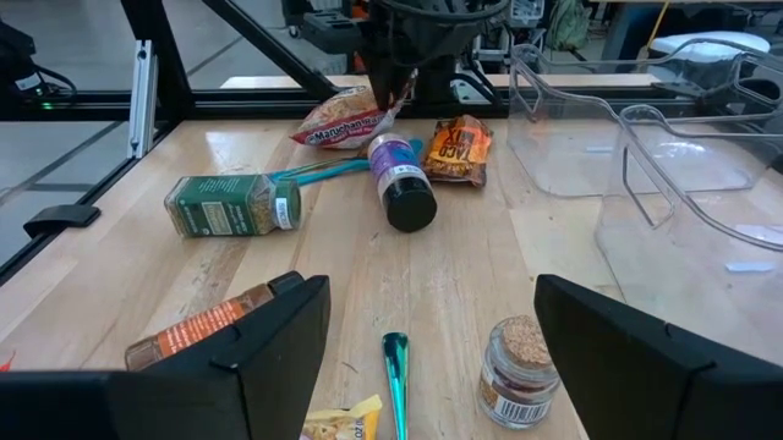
Could the gripper sweep through the whole right half of the photo and hit the small cork-topped jar seen at [514, 368]?
yes

If the small cork-topped jar seen at [514, 368] were pushed a little toward the left edge of the frame, would it get farther from the centre?
no

